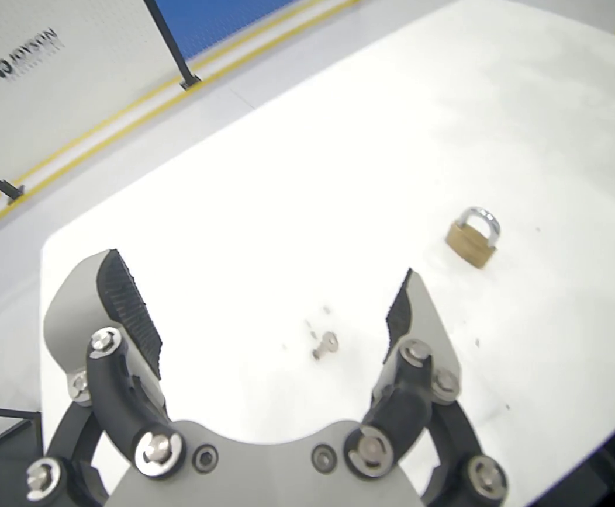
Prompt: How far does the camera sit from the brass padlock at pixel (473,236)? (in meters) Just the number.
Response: 0.275

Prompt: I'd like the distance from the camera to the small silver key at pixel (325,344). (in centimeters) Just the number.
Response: 27.3

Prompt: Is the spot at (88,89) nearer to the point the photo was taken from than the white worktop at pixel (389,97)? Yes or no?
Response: No

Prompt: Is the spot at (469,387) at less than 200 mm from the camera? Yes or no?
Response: No

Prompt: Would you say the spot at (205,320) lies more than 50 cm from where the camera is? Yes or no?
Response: No

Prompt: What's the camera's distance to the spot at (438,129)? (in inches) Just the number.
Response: 15.5

